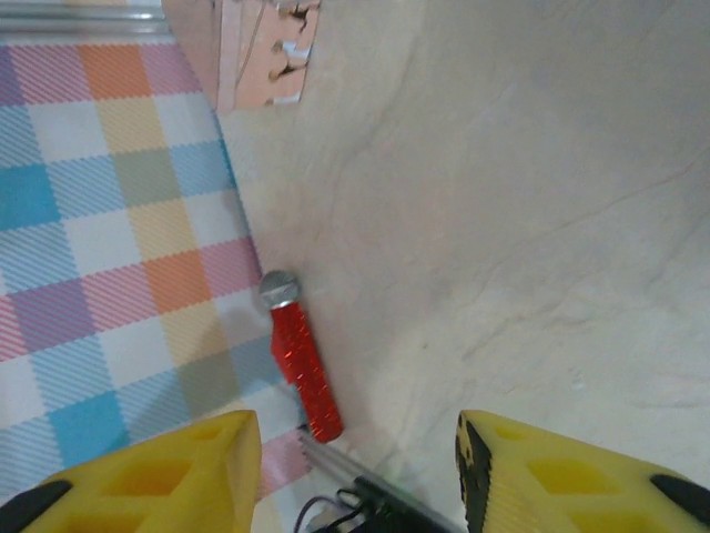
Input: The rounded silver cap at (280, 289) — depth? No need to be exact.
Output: 55 cm.
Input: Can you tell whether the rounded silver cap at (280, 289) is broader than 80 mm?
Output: No.
